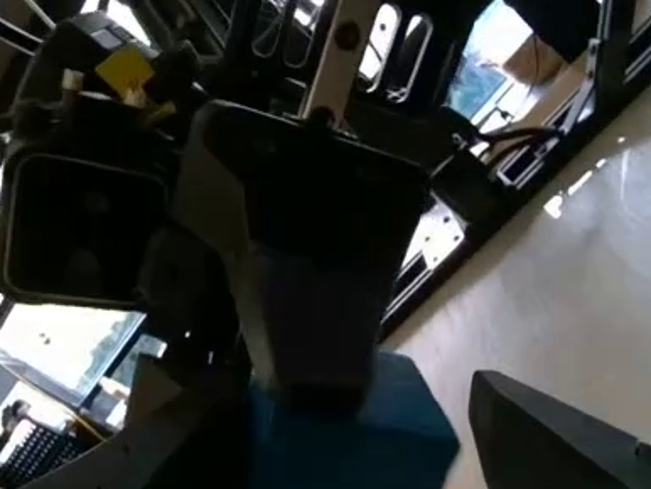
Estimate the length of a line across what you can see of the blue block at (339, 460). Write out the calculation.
True size ≈ 3.1 cm
Edge pixels: (254, 453), (447, 471)
Apparent size = √((447 - 254)² + (471 - 453)²) = 194 px
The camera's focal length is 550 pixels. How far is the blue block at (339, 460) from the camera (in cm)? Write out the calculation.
Distance = focal length × true size / apparent size = 550 × 3.1 / 194 = 8.8 cm
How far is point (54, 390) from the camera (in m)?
3.468
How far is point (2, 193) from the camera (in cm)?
15.3
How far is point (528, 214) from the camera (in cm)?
51.5
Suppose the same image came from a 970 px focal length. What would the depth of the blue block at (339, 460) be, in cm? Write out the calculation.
Distance = focal length × true size / apparent size = 970 × 3.1 / 194 = 15.5 cm
